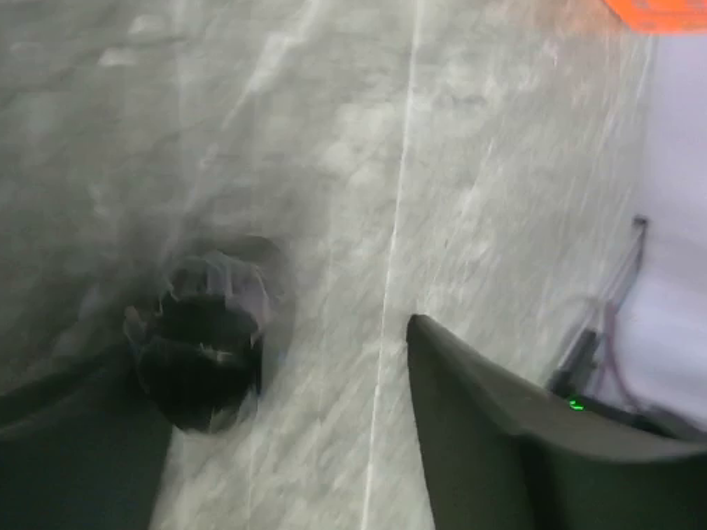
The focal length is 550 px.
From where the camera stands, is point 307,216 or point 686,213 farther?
point 686,213

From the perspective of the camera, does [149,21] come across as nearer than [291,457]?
Yes

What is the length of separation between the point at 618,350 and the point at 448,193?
2.037ft

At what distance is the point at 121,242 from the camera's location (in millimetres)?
130

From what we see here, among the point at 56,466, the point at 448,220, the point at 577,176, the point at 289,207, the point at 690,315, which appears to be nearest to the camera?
the point at 56,466

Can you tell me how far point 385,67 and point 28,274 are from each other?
13.8cm

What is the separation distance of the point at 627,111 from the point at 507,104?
260mm

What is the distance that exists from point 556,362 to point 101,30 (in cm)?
47.0

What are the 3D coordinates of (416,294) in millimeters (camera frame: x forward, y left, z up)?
(257, -29, -14)

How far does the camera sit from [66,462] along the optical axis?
0.067 m

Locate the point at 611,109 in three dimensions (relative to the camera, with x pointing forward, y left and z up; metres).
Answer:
(0.445, -0.204, 0.124)

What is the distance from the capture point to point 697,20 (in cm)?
36.4

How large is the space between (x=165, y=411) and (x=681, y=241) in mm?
684

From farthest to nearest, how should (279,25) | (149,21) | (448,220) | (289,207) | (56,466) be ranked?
(448,220) → (289,207) → (279,25) → (149,21) → (56,466)

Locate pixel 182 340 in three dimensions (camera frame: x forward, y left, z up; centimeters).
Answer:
(12.2, 3.9, -1.7)

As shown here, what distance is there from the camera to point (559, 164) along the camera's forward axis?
1.229 feet

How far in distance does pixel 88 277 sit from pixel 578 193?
0.387 m

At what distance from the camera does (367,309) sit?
0.227 metres

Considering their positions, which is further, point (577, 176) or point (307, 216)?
point (577, 176)

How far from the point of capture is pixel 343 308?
21.2cm

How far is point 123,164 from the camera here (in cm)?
12.6

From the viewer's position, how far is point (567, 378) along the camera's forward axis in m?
0.510

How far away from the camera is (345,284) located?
20.9 cm
